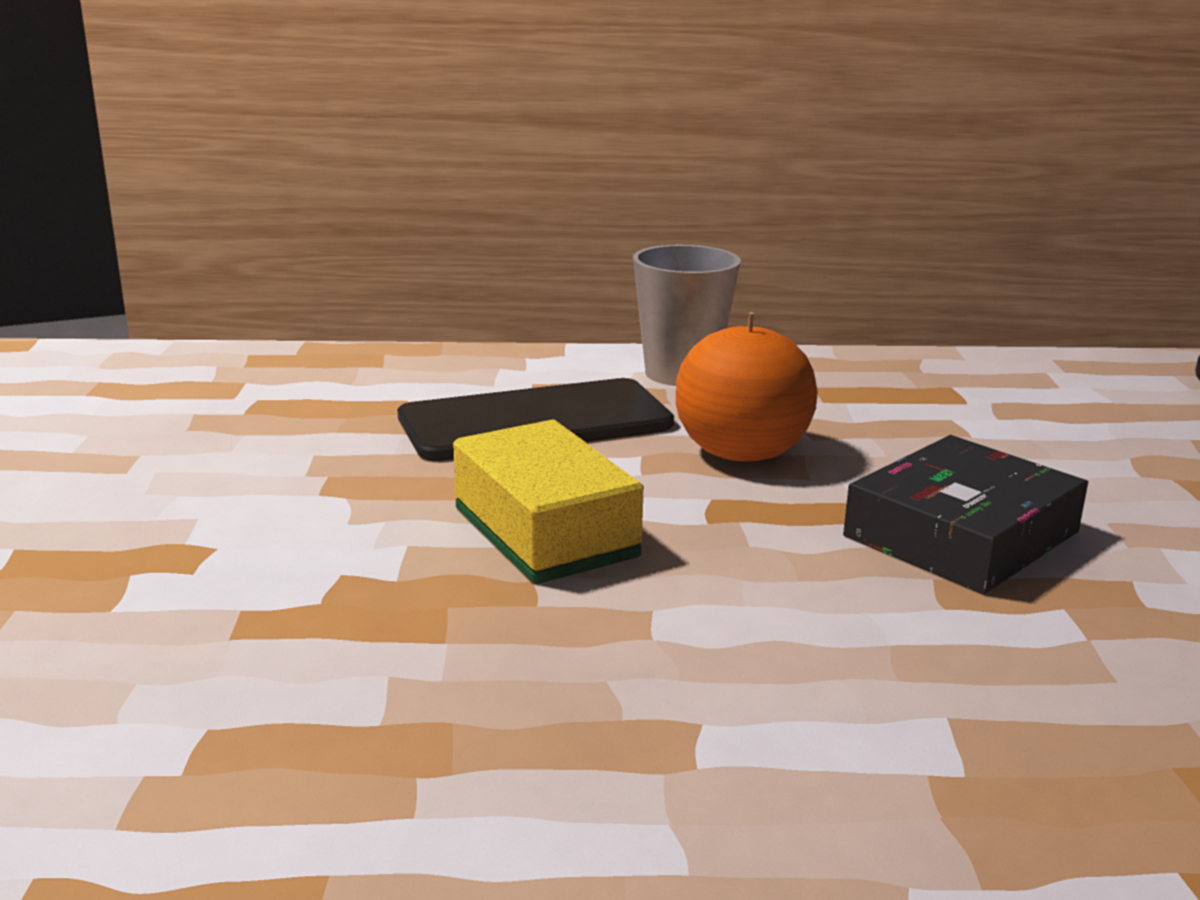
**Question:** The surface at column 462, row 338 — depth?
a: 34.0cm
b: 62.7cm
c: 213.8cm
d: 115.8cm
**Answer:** d: 115.8cm

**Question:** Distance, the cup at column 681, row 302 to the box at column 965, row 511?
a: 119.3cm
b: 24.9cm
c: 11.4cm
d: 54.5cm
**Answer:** b: 24.9cm

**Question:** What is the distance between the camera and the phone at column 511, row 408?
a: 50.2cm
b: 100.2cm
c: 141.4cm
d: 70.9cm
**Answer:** d: 70.9cm

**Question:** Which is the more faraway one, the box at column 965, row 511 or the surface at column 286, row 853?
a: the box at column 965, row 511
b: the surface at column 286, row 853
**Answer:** a: the box at column 965, row 511

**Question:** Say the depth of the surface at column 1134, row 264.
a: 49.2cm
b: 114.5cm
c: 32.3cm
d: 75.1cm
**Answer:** b: 114.5cm

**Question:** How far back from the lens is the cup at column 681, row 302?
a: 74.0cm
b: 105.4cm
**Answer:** a: 74.0cm

